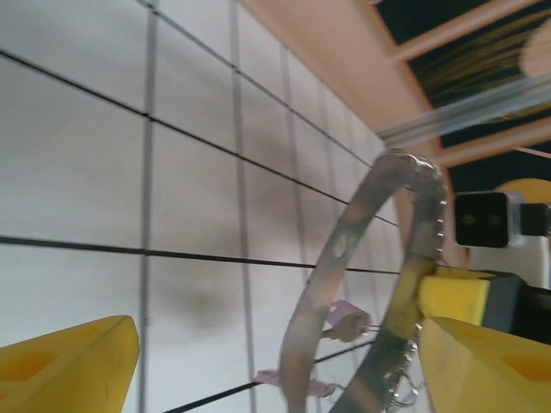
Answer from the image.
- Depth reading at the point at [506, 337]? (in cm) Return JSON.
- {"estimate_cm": 7.6}
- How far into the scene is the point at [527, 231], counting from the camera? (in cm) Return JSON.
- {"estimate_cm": 23.8}
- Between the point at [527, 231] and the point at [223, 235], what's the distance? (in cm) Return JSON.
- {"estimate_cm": 22.7}
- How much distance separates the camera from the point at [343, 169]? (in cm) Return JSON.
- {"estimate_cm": 53.8}
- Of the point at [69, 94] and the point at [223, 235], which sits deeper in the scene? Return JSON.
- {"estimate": "point at [223, 235]"}
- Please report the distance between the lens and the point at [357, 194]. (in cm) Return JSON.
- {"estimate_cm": 13.7}
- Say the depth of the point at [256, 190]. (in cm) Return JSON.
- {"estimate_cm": 33.9}
